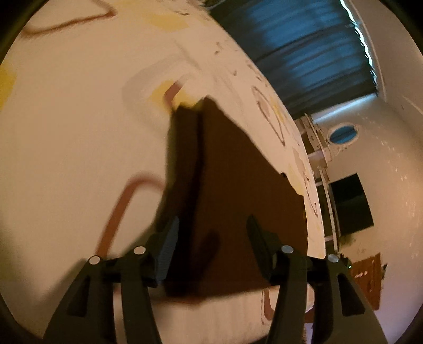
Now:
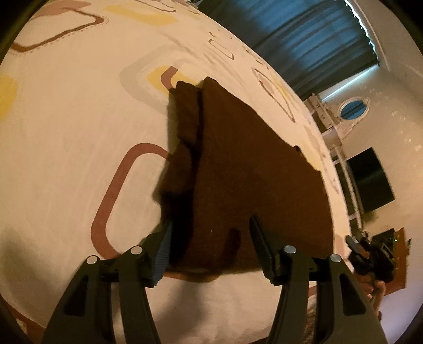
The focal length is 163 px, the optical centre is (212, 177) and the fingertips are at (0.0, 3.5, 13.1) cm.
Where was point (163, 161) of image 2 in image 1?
[161, 194]
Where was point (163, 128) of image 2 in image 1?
[163, 157]
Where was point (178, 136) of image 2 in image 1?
[177, 168]
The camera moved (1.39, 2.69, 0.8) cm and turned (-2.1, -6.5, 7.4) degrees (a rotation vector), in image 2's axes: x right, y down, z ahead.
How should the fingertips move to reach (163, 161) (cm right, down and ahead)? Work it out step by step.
Same point in image 1: (161, 194)
Lens distortion: small
Without the rotation = (161, 194) rotated by (2.1, 6.5, -7.4) degrees = (183, 193)
Disparity in y = 193 - 161 = 32 px
Pixels from centre = 193 - 177 = 16 px
Depth = (focal length * move down - pixels from centre * move ahead) / disparity = (163 * 2.69 - 16 * 0.8) / 32 = (438.47 - 12.8) / 32 = 425.67 / 32 = 13.3 cm
Right of the camera ≈ -4.2 cm
Down from the camera ≈ -1.4 cm
Offset = (right, down, depth) - fingertips = (-4.2, -1.4, 13.3) - (0.0, 3.5, 13.1) = (-4.2, -4.9, 0.2) cm
Would closing now pinch that exact spot? no
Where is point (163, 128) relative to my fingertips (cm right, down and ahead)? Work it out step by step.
Same point in image 1: (163, 157)
Lens distortion: too large to triangulate
Estimated depth ≈ 14.6 cm
Right of the camera ≈ -4.7 cm
Down from the camera ≈ -4.7 cm
Offset = (right, down, depth) - fingertips = (-4.7, -4.7, 14.6) - (0.0, 3.5, 13.1) = (-4.7, -8.2, 1.5) cm
Would closing now pinch that exact spot? no
